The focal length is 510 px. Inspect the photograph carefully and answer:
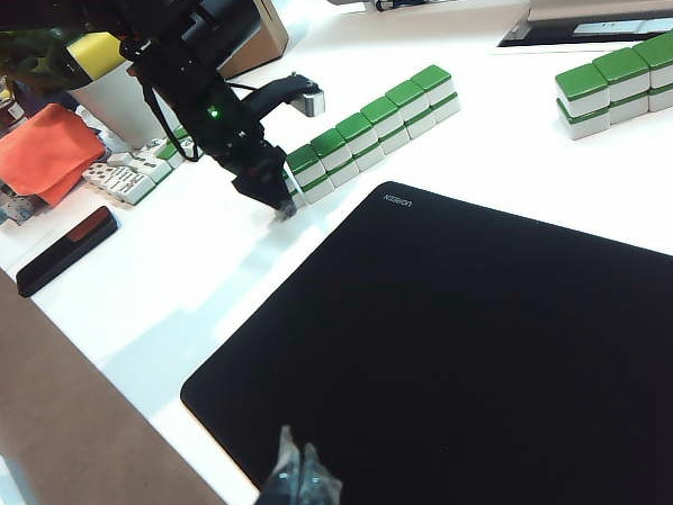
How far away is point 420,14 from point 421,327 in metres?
0.60

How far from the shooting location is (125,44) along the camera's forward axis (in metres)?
0.42

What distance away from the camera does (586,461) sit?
0.27 metres

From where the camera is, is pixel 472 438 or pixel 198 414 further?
pixel 198 414

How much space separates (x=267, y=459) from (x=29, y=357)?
2.07m

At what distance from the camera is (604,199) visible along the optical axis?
0.40m

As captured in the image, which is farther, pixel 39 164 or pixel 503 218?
pixel 39 164

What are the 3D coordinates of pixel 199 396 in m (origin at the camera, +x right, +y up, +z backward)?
(-0.114, -0.120, -0.429)

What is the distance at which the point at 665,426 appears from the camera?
0.27 m

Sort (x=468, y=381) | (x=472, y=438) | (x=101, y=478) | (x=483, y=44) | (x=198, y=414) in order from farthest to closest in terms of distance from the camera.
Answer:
1. (x=101, y=478)
2. (x=483, y=44)
3. (x=198, y=414)
4. (x=468, y=381)
5. (x=472, y=438)

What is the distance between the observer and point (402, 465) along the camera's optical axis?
0.32 m

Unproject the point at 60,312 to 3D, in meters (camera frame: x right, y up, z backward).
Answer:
(-0.335, -0.072, -0.632)

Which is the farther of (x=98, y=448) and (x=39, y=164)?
(x=98, y=448)

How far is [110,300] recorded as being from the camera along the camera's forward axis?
59.8 cm

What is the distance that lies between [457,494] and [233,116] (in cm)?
35.2

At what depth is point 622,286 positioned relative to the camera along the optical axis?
33.5cm

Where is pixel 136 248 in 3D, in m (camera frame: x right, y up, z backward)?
(-0.255, 0.006, -0.662)

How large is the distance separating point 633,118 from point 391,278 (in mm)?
255

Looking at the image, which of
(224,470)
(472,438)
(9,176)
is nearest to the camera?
(472,438)

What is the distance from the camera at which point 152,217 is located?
703 millimetres

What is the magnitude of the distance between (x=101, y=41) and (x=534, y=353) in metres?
0.73

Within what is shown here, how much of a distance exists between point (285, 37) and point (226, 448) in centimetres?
79.5

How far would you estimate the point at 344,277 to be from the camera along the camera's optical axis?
0.45 metres
